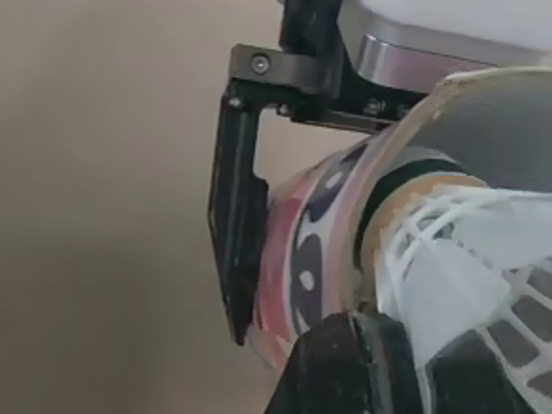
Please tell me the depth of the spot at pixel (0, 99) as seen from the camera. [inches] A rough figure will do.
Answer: 14 inches.
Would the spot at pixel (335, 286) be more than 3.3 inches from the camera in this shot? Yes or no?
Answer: Yes.
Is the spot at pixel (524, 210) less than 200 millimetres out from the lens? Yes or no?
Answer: Yes.
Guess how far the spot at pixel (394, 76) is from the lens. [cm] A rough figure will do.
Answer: 15 centimetres.
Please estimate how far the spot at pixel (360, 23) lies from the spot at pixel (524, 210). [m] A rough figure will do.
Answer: 0.07 metres.
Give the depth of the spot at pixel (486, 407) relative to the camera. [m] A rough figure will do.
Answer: 0.07 metres.
